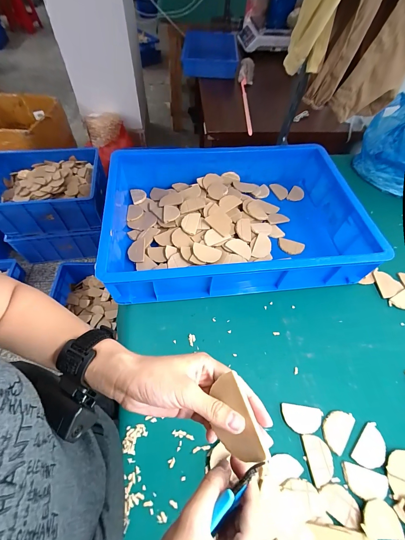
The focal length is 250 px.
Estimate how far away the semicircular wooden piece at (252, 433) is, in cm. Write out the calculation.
Edge pixels: (220, 376), (261, 462)
Actual size ≈ 8.5 cm
Apparent size = √((261 − 220)² + (462 − 376)²) = 95 px
Depth = focal length × actual size / apparent size = 250 × 8.5 / 95 = 22.4 cm
